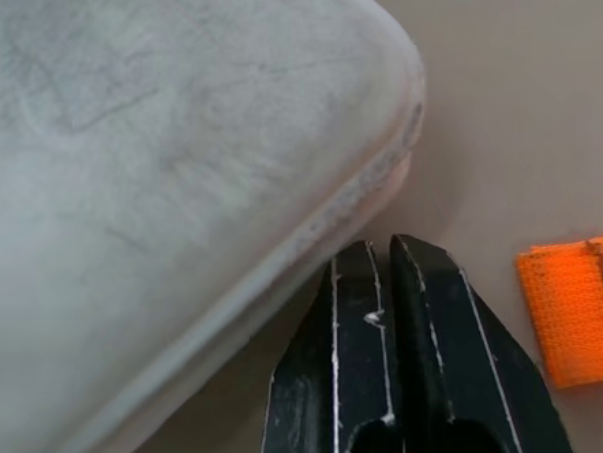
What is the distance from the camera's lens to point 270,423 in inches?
2.43

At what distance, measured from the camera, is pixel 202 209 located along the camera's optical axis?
0.069 metres

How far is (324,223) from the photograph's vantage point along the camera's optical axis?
7.1 cm

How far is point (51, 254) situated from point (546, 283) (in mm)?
79

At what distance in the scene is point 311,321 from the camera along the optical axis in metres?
0.071

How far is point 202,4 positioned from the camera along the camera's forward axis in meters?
0.080

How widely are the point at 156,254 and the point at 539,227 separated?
0.068 meters

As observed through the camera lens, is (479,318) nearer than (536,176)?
Yes

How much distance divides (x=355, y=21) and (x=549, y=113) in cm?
5.0

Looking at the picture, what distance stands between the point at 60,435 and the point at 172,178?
0.033m

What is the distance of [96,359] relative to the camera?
66 mm

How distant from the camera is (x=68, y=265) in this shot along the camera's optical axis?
67 millimetres

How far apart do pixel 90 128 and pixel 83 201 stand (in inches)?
0.41

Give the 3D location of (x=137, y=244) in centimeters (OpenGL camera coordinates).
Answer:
(-2.0, -0.2, -6.8)

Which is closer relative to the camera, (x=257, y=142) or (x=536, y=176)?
(x=257, y=142)

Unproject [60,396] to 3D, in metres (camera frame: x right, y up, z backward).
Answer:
(-0.028, -0.020, -0.064)

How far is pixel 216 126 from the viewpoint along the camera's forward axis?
0.072m

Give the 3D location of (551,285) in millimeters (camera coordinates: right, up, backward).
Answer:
(44, -11, -94)

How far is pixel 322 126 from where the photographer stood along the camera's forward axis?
72 millimetres

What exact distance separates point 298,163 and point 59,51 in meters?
0.039
